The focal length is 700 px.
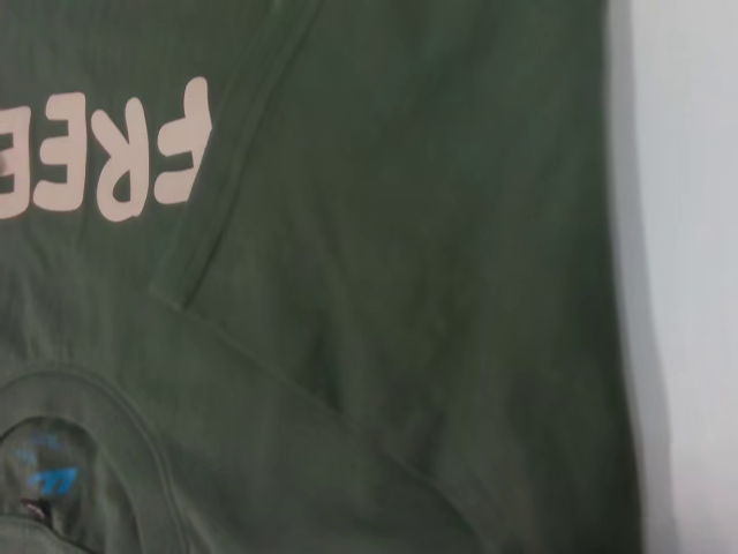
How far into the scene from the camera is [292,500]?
24.5cm

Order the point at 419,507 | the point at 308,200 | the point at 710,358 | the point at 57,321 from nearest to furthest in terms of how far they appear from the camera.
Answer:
the point at 710,358 → the point at 419,507 → the point at 308,200 → the point at 57,321

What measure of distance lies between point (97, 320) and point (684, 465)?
23.6 cm

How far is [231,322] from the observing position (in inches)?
10.48

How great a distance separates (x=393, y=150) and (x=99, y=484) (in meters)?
0.19

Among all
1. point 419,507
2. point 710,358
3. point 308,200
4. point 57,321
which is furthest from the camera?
point 57,321

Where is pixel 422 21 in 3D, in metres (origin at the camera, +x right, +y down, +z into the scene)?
(0.016, -0.086, 0.234)

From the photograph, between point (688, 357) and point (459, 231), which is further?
point (459, 231)

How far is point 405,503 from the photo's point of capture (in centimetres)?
22.3

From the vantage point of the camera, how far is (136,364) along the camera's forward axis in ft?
0.95

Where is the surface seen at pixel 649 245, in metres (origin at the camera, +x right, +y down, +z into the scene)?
(0.076, -0.010, 0.195)

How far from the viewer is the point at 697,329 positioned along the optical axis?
187mm

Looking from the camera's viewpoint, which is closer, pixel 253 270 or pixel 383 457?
pixel 383 457

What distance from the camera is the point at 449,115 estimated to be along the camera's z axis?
0.743 ft

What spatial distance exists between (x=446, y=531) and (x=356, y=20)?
174 millimetres

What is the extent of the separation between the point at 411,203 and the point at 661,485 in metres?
0.11

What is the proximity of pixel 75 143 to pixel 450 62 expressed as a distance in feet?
0.61

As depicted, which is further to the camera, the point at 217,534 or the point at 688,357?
the point at 217,534

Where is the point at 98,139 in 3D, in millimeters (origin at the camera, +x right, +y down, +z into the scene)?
(-123, -63, 314)

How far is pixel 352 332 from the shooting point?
23.8 centimetres

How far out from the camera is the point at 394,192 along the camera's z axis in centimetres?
23.4

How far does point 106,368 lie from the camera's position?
29.8cm
